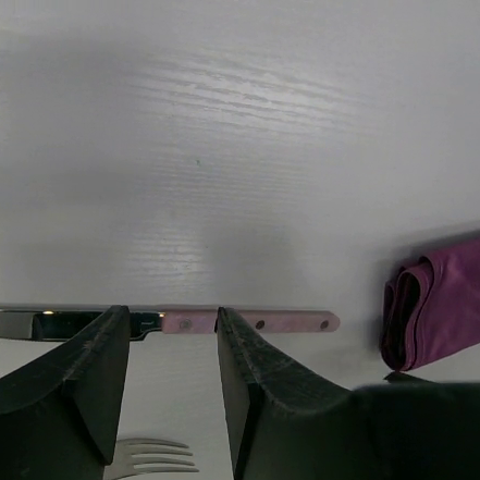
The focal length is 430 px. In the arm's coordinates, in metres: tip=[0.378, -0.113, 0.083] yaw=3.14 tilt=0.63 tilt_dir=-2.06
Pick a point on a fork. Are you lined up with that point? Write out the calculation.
Fork: at (134, 452)
Going straight down, the gripper lands at: (132, 254)
Offset right in the picture ≈ -0.006 m
Offset up in the picture ≈ -0.128 m
Picture right, in the arm's axes = (cos(yaw), sin(yaw)) = (cos(3.14), sin(3.14)) = (-1.000, 0.002)
Picture up, in the arm's axes = (-sin(yaw), cos(yaw)) = (-0.002, -1.000)
Move = offset right × picture right + offset up × picture up = -0.006 × (-1.000, 0.002) + (-0.128) × (-0.002, -1.000) = (0.006, 0.128) m
Target = tip + move = (0.378, -0.113) + (0.006, 0.128) = (0.384, 0.015) m
Length of the move = √(0.006² + 0.128²) = 0.128 m
Lined up (within 0.02 m)? 0.128 ≥ 0.02, so no
